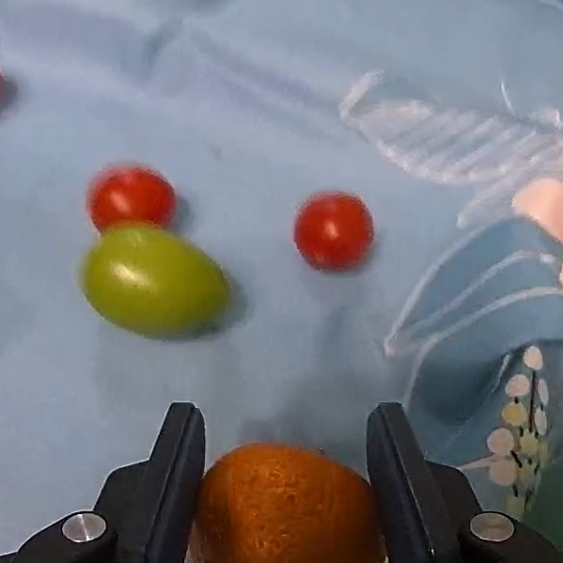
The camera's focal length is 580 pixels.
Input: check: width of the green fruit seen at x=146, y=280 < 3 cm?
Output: No.
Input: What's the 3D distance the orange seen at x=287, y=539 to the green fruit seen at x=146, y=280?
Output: About 9.1 cm.
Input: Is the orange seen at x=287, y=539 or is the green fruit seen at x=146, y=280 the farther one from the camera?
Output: The green fruit is further away.
